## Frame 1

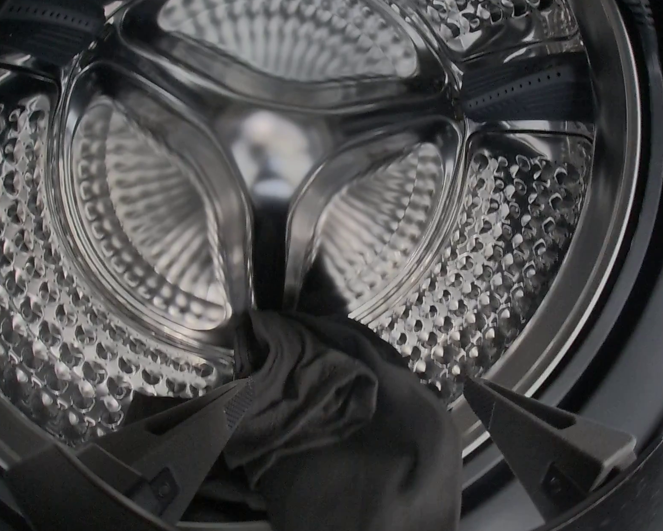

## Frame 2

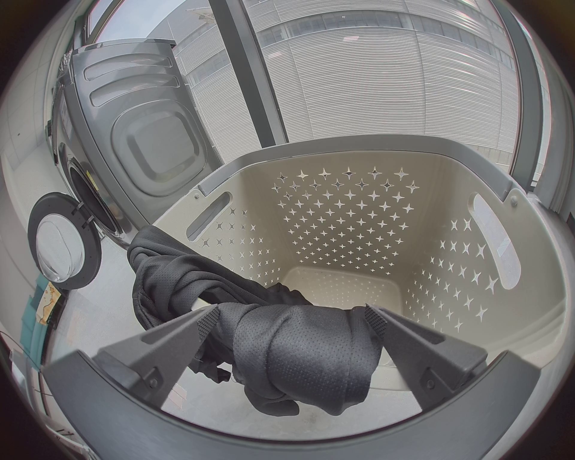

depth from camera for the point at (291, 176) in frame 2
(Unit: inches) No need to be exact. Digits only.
11
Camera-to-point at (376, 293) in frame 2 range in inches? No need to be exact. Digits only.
14
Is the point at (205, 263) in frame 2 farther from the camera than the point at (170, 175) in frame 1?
No.
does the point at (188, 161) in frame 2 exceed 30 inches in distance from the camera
No.
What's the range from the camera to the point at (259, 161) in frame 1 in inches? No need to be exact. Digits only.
7
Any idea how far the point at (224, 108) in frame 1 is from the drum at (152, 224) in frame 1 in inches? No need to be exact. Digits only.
5
